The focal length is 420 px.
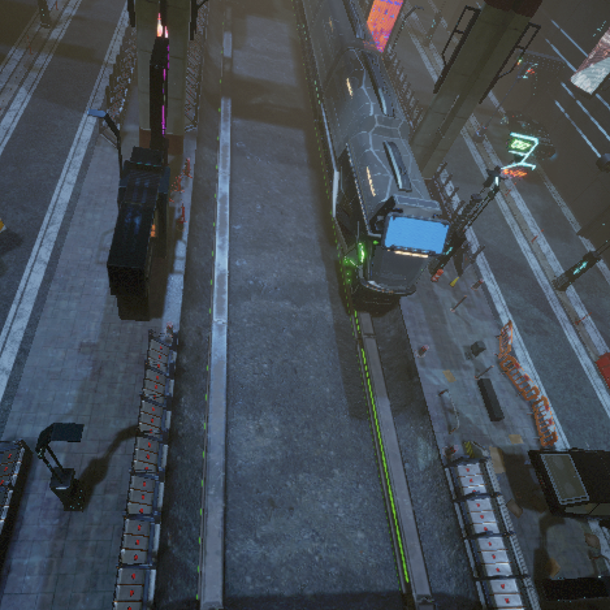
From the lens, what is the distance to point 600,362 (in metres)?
21.3

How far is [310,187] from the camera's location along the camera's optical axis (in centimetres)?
2579

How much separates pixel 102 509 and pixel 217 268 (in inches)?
429

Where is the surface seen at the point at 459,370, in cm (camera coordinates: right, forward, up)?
(663, 1871, -291)

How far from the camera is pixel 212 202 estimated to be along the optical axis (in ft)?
73.6

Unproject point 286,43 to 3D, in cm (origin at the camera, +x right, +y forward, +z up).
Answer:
(-180, 3759, 2208)

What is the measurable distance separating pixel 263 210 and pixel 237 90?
41.0 ft

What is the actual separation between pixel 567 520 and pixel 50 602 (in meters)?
17.3

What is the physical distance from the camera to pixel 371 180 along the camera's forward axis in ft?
60.1

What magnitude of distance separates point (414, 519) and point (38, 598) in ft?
38.3

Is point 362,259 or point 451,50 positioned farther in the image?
point 451,50

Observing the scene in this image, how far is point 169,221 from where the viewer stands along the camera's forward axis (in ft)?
63.1

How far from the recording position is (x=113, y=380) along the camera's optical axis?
45.1 feet

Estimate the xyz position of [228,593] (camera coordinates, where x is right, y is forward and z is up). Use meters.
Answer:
(-2.35, 11.81, -8.82)

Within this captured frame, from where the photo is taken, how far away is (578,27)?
32.3 meters

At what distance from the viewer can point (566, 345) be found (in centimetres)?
2174

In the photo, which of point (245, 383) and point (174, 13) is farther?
point (174, 13)

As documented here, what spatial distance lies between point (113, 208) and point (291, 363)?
10.8 meters

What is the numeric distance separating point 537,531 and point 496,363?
23.1 feet

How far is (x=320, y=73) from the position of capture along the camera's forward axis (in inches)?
1093

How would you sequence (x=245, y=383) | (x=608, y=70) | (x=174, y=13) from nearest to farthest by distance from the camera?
(x=245, y=383) → (x=174, y=13) → (x=608, y=70)

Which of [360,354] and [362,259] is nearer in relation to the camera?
[362,259]

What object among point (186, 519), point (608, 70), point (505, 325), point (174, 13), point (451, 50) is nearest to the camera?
point (186, 519)
